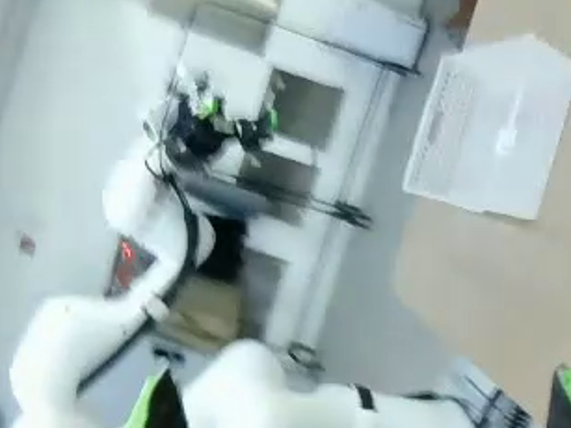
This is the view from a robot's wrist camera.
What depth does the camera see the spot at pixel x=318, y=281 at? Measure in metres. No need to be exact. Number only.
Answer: 4.36
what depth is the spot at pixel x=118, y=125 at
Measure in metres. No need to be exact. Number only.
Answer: 3.95
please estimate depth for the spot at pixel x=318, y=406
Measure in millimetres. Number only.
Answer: 922
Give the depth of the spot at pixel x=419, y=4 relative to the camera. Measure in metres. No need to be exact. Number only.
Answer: 4.09
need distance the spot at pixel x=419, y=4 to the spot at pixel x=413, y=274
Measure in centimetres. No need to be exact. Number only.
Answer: 342
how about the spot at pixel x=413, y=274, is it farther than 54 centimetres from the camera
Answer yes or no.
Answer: yes
